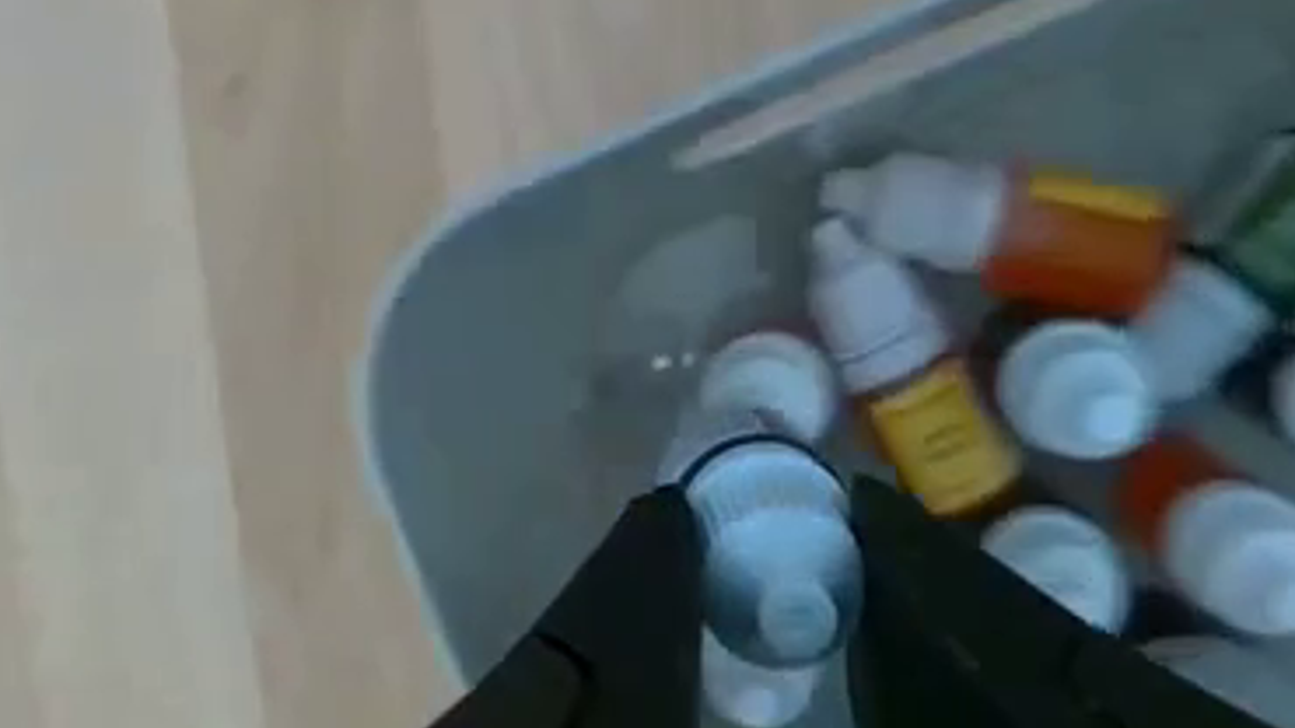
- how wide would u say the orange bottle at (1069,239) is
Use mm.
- It measures about 15 millimeters.
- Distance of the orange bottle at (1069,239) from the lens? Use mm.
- Its depth is about 147 millimeters.
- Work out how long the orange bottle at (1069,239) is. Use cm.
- 4.7 centimeters or so.
